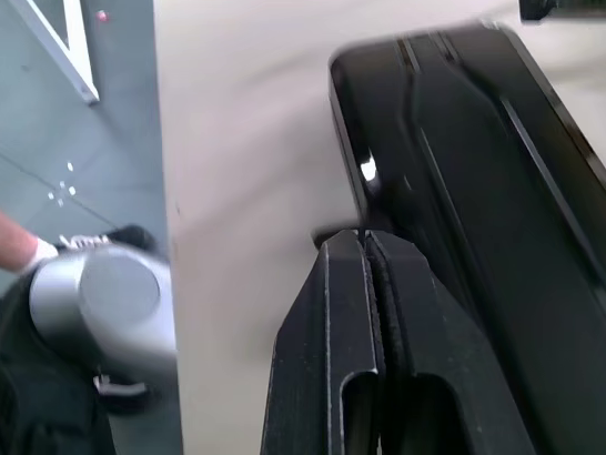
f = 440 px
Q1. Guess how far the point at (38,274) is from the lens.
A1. About 11.8 inches.

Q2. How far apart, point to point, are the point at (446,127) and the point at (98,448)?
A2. It's about 10.8 inches.

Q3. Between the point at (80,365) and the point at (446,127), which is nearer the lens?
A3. The point at (446,127) sits closer.

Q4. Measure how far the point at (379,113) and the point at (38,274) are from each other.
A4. Estimated: 10.3 inches.

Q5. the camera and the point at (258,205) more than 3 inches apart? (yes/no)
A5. Yes

